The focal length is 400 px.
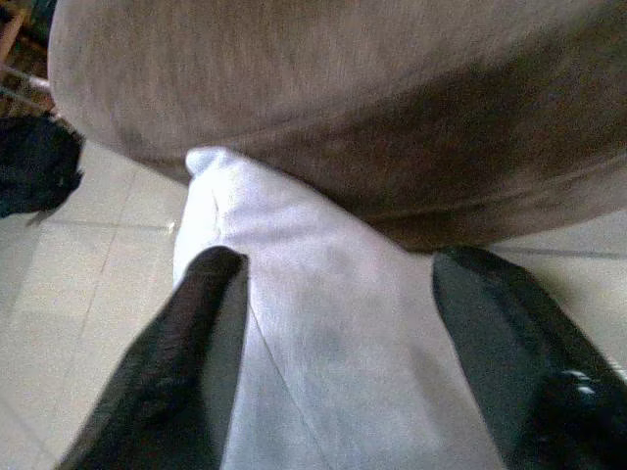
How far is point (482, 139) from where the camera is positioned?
7.22 inches

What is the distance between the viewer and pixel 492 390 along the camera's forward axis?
75 mm

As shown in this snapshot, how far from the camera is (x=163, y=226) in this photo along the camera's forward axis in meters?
0.855

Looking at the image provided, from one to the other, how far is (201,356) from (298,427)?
69 mm

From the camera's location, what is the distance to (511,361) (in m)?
0.068

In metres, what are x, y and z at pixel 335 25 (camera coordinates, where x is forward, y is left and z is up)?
(0.153, -0.008, 0.080)

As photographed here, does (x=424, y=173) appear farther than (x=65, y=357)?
No

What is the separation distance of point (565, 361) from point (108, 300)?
3.291ft

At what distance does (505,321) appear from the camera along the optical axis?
6.8 cm

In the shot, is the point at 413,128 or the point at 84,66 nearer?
the point at 413,128

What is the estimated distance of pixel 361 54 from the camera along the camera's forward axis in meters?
0.154

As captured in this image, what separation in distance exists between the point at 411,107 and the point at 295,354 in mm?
109

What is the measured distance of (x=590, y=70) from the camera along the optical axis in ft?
0.491

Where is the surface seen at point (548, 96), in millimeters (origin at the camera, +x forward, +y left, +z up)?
(160, -95, 55)

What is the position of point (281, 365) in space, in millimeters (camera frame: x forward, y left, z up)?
(129, 11, -44)

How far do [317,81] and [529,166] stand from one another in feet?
0.408

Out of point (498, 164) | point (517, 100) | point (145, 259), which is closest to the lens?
point (517, 100)

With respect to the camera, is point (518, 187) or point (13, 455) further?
point (13, 455)

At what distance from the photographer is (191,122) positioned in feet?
0.678

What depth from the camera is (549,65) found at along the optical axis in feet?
0.479

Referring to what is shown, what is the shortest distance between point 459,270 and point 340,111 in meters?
0.105

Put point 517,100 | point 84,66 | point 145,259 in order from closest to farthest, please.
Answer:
point 517,100 < point 84,66 < point 145,259

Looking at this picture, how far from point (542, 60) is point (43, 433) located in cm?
118.0
